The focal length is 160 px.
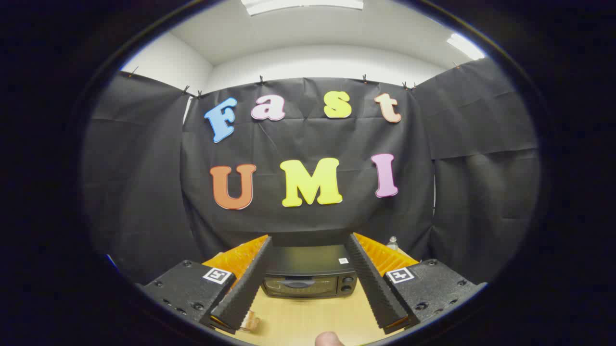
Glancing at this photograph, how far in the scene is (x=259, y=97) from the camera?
1009 millimetres

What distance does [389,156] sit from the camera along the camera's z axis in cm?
94.6

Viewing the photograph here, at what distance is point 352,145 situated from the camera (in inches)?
38.73

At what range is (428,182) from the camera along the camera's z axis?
91.6 centimetres

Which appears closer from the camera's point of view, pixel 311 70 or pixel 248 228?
pixel 248 228

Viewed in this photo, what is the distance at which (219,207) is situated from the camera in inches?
32.76

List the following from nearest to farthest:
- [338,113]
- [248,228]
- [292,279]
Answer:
1. [292,279]
2. [248,228]
3. [338,113]

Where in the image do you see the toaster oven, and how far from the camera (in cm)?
(310, 274), 40.5 cm

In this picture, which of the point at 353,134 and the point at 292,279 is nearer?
the point at 292,279

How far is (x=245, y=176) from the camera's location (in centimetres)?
89.2

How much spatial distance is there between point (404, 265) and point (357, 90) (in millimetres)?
1379

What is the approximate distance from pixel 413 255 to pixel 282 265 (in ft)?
3.366

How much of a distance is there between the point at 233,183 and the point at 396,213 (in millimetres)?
1078

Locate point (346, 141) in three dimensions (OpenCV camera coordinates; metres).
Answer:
(0.224, -0.261, 0.991)

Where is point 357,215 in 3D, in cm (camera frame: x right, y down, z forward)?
(27.0, 27.5, 87.9)

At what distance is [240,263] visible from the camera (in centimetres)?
8.4

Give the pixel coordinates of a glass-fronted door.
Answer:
(294, 285)

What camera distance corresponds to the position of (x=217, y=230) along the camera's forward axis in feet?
2.609

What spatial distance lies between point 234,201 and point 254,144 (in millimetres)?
433

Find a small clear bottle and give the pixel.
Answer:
(392, 242)
